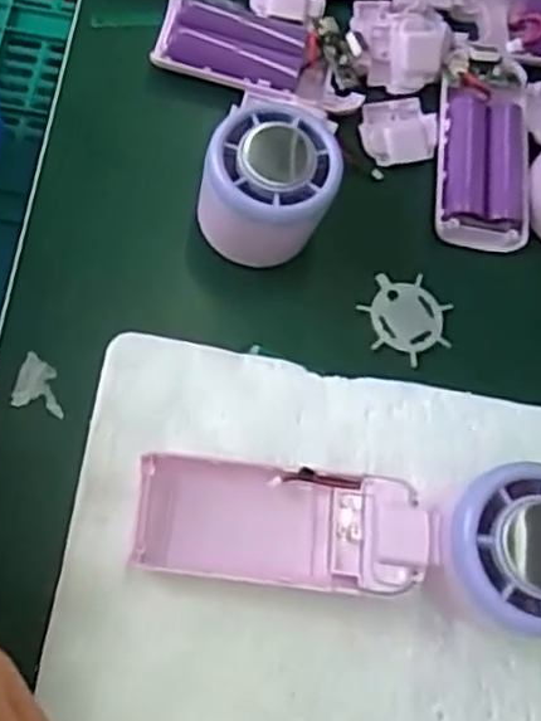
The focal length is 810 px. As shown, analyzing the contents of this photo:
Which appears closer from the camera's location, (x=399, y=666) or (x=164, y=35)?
(x=399, y=666)

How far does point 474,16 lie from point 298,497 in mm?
278

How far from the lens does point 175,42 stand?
381 millimetres

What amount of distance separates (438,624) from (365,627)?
2.9cm

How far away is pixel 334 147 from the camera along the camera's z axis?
0.336 m

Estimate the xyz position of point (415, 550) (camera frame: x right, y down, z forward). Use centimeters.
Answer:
(5.0, 6.6, 30.2)

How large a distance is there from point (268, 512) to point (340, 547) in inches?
1.15

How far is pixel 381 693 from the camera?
0.320m

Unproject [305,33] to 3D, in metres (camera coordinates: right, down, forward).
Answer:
(0.017, -0.162, 0.391)

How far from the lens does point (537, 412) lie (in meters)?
0.363

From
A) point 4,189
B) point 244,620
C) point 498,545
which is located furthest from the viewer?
point 4,189

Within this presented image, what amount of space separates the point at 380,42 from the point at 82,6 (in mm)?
152

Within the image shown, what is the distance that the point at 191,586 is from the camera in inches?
12.56

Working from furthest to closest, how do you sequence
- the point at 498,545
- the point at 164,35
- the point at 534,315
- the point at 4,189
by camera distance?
the point at 4,189 > the point at 534,315 > the point at 164,35 > the point at 498,545

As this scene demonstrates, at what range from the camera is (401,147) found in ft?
1.301

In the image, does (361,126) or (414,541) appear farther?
(361,126)

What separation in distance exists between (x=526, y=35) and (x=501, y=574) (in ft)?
0.882

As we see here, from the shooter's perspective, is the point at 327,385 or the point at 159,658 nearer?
the point at 159,658

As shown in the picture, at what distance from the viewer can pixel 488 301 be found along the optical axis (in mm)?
469

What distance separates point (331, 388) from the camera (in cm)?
34.9

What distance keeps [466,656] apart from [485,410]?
0.315 feet

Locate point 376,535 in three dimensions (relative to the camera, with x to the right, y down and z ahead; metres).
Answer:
(0.037, 0.061, 0.304)

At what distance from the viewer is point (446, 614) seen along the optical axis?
1.092 feet
